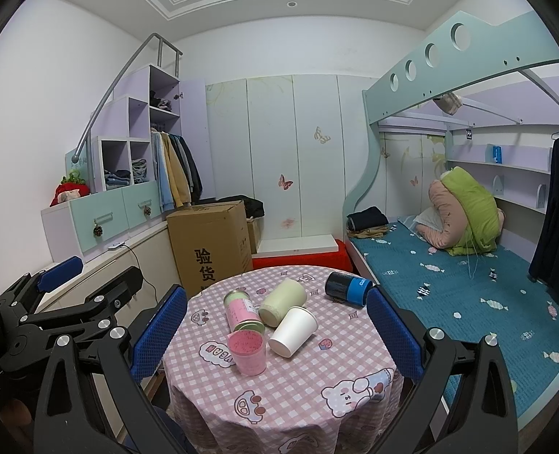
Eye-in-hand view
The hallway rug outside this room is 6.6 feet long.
> Where along the depth axis is the white paper cup at pixel column 294, row 331, counting from the camera?
~38 centimeters
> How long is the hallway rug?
The hallway rug is 6.6 feet long.
> From the bed at pixel column 457, row 278, how far is point column 280, row 125?
~171 centimeters
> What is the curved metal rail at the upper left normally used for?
It is normally used as a handrail to hold on to.
> What is the depth separation between the pink cup at pixel column 249, row 353 and the bed at pixel column 457, row 278, the farther of the two?
~60 centimeters
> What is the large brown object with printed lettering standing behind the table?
It is a cardboard box.
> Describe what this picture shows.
A black gripper reaches toward a table with a pink checked cloth holding several cups and cans, in a child's bedroom with a teal-covered bed, pastel shelves and a cardboard box.
> Looking at this photo, what's the depth of the cream cup at pixel column 281, row 302?
~46 centimeters
